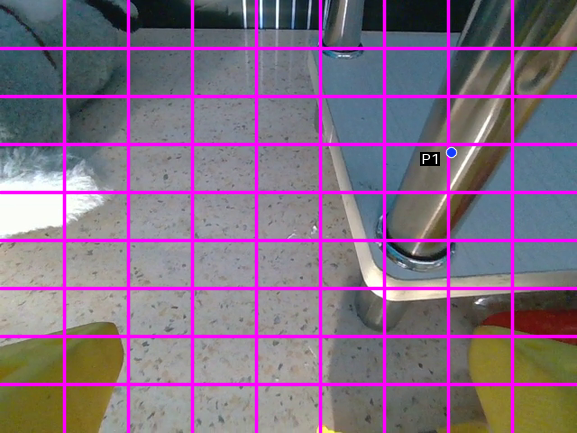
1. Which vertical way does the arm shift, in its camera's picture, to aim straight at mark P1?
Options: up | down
up
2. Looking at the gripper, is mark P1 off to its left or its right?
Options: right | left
right
